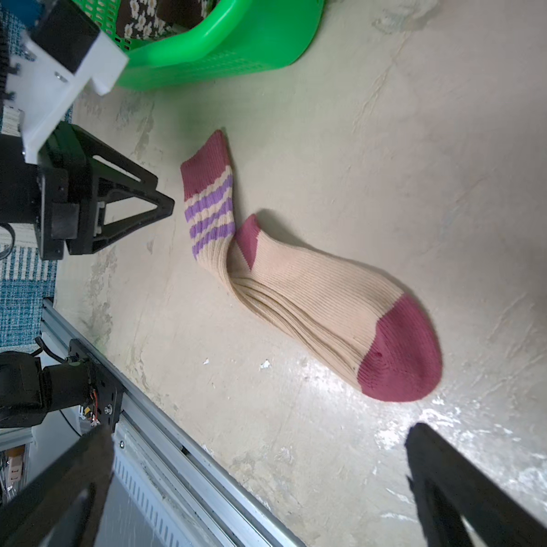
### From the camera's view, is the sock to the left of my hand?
No.

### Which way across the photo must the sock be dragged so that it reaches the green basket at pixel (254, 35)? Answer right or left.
Left.

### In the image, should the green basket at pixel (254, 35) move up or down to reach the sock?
Down.

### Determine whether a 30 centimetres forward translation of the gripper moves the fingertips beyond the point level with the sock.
Yes.

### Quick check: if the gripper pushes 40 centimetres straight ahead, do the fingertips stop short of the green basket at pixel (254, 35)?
No.

